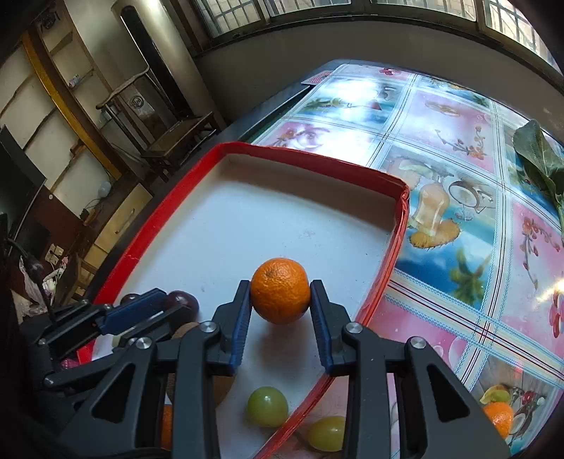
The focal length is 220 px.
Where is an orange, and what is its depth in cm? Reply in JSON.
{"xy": [281, 293], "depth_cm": 9.8}
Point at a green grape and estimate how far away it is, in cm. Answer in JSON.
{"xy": [267, 405], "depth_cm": 8.5}
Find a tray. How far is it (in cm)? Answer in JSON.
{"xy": [249, 204], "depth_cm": 18.8}
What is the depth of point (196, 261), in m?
0.172
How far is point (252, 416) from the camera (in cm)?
8.5
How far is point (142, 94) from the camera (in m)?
0.985
